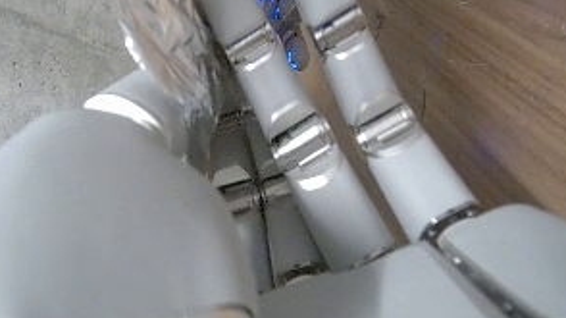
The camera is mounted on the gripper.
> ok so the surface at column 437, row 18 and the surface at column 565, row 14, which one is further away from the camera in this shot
surface at column 437, row 18
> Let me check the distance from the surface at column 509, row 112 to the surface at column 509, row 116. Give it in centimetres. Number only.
0.2
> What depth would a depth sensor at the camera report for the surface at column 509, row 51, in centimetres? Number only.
26.9
